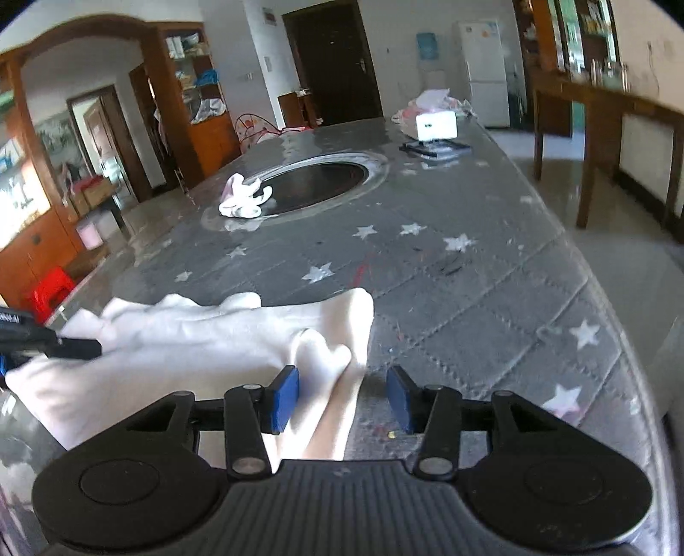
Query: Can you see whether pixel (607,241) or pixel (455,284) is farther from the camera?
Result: pixel (607,241)
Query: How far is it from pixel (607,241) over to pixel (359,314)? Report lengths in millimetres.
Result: 1751
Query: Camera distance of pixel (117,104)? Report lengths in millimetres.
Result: 3182
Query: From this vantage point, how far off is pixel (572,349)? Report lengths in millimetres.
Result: 154
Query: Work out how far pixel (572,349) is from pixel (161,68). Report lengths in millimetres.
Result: 3739
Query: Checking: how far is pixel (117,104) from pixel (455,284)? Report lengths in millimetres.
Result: 5341
